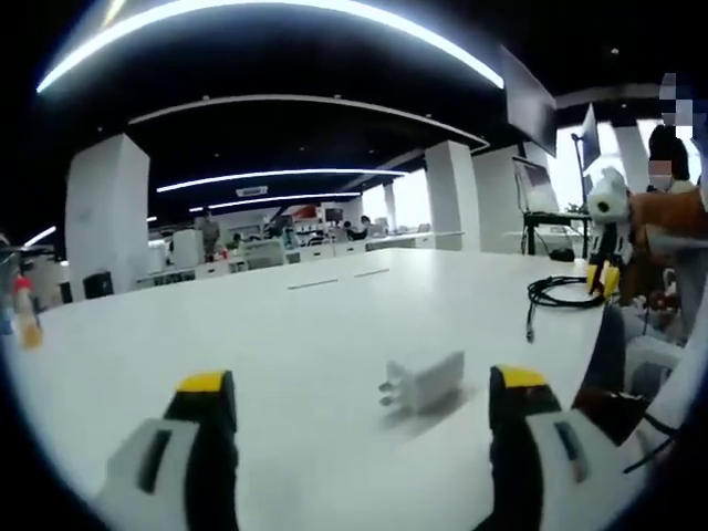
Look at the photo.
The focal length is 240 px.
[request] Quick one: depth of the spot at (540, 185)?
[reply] 2.5ft
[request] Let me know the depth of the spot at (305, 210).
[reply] 19.4ft
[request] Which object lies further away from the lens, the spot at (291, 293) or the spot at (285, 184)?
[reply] the spot at (285, 184)
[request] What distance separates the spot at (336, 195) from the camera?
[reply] 19.8ft
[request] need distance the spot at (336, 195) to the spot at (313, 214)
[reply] 2.6ft
